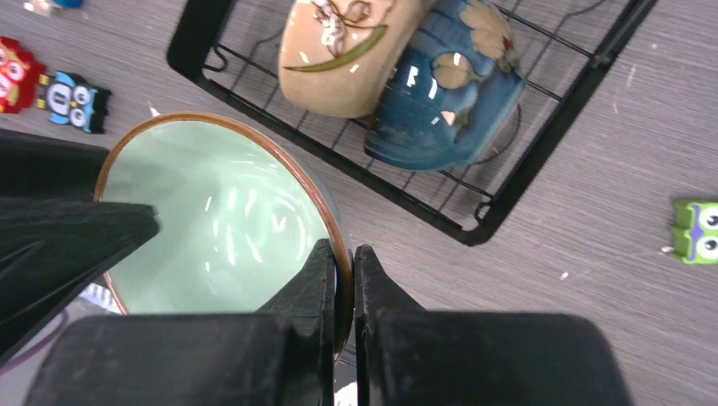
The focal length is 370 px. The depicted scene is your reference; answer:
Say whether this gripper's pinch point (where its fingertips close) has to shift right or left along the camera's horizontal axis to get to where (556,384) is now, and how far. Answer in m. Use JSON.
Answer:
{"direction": "right", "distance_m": 0.020}

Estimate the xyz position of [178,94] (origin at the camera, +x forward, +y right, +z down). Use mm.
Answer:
(364, -177, -114)

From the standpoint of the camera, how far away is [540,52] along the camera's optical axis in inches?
11.42

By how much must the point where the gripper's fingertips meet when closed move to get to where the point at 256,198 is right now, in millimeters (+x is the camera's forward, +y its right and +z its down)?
(20, -42, -22)

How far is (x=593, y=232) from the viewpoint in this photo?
0.308 meters

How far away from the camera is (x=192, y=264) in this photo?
0.582 feet

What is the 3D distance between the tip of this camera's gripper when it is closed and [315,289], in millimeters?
56

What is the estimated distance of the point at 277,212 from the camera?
0.169 m

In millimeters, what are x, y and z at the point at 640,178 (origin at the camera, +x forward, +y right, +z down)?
(295, 233, -23)

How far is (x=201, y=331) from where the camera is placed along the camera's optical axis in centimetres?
3.3

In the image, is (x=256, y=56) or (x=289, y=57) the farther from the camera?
(x=256, y=56)

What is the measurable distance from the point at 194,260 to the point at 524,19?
29.9cm

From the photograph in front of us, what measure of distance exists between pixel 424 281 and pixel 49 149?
29.0 cm

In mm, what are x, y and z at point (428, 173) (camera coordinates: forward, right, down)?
(328, 66, -30)

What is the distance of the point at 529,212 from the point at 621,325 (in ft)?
0.418

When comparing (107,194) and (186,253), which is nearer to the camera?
(107,194)

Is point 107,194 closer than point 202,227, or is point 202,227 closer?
point 107,194

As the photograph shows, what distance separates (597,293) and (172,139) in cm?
34.6

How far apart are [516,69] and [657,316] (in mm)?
259

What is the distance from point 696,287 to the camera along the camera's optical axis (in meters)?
0.300

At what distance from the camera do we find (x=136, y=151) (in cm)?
14.4

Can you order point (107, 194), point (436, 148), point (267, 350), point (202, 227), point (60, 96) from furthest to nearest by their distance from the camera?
point (60, 96) → point (436, 148) → point (202, 227) → point (107, 194) → point (267, 350)

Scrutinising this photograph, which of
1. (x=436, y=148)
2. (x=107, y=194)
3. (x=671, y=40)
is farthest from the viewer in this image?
(x=671, y=40)

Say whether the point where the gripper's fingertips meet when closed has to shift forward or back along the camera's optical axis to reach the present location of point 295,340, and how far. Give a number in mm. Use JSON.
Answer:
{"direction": "back", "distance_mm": 109}

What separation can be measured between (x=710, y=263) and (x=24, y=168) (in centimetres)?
44.9

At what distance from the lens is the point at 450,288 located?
341 mm

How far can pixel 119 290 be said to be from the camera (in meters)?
0.164
